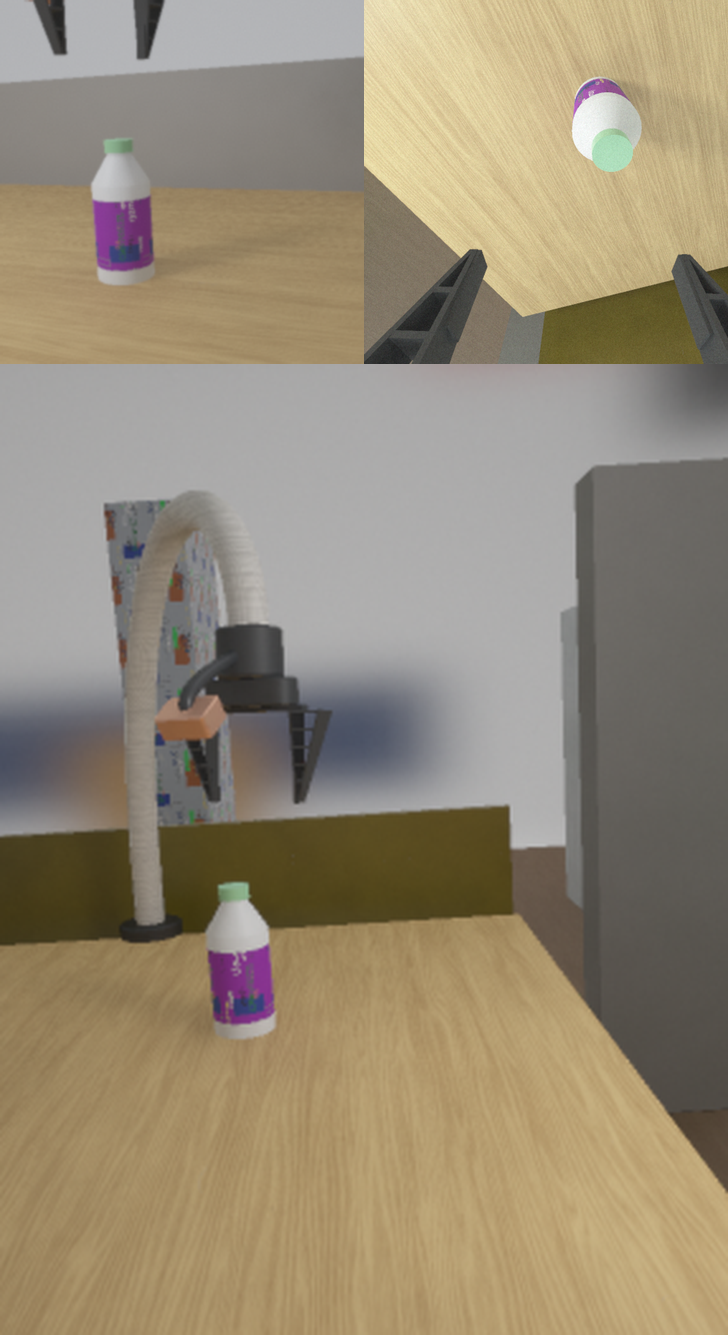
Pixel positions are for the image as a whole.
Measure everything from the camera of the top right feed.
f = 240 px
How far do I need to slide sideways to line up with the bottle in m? 0.018 to the right
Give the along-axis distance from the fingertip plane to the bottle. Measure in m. 0.105
